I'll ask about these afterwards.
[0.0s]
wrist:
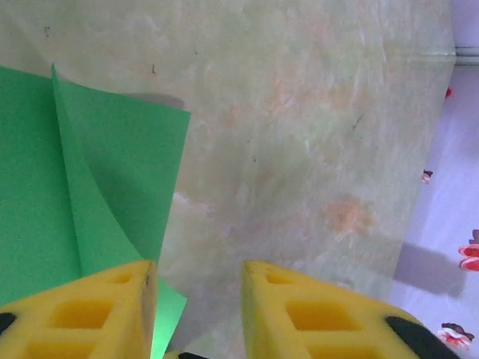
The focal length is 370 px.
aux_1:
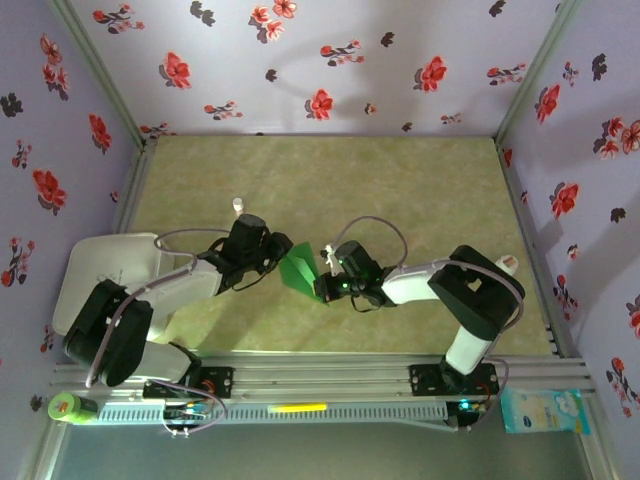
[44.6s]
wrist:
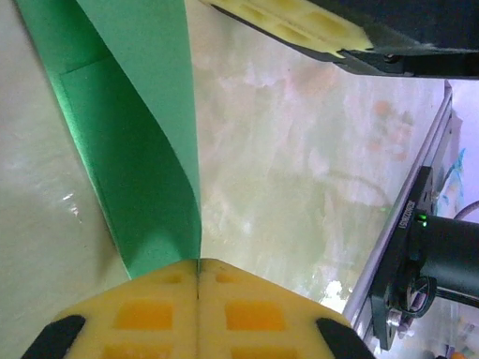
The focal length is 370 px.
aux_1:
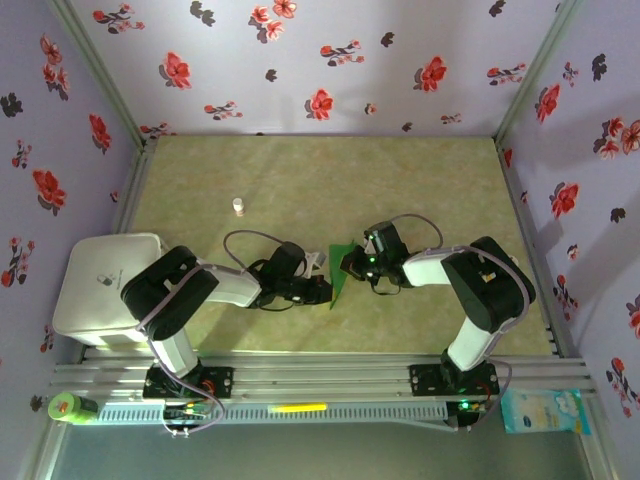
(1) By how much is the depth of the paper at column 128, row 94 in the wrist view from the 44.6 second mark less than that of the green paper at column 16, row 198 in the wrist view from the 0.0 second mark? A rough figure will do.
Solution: 50 mm
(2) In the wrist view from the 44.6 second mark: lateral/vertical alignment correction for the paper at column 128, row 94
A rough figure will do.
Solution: left 17 mm, up 40 mm
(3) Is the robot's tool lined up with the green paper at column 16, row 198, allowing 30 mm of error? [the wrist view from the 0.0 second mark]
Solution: no
